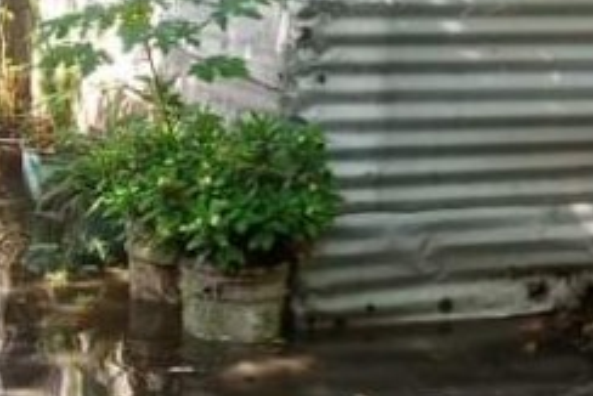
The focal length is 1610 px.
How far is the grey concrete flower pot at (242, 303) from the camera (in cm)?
535.5
